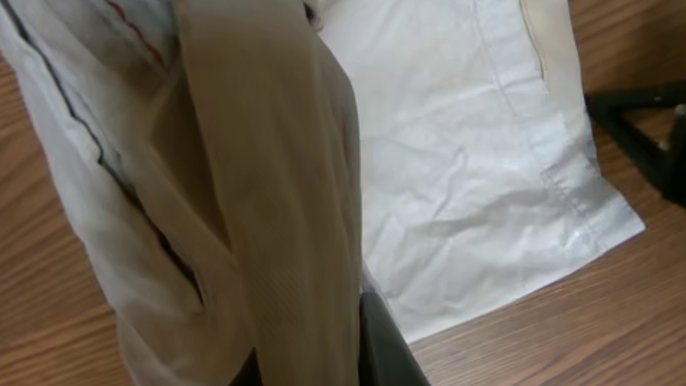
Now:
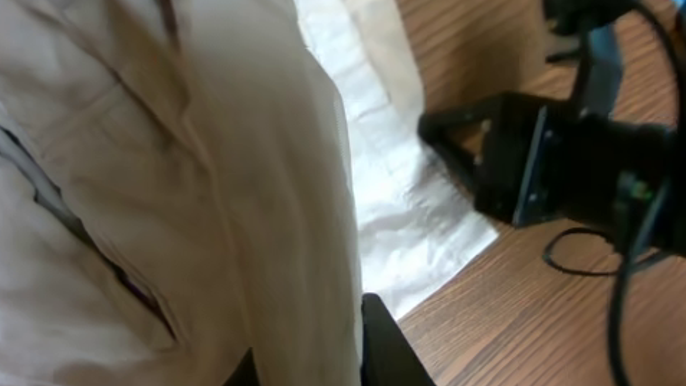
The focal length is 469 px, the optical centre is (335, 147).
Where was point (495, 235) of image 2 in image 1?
[642, 226]
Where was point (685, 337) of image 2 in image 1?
out of view
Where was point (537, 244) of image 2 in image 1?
out of view
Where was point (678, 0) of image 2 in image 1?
out of view
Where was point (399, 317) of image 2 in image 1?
[529, 294]
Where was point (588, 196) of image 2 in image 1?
out of view
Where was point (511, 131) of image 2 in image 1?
out of view
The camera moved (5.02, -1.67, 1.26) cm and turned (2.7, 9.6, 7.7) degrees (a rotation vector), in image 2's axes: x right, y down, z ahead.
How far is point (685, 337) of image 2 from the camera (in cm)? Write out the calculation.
Match in image 1: out of view, so can't triangulate
Depth by eye ≈ 42.2 cm
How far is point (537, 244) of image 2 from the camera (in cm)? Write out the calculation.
Match in image 1: out of view, so can't triangulate
Depth by eye ≈ 36.8 cm
